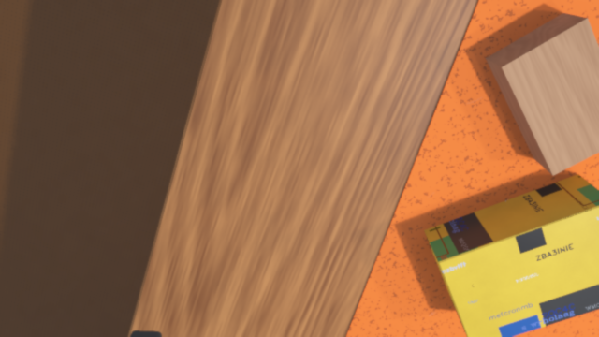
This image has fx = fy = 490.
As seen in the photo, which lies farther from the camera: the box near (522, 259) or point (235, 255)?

Out of the box near (522, 259) and point (235, 255), the one further from the camera is point (235, 255).

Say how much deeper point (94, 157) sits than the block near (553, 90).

The distance from the camera to point (94, 157) exceeds that to the block near (553, 90) by 813 mm.

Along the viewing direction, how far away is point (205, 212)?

The depth at point (205, 212) is 385 mm.

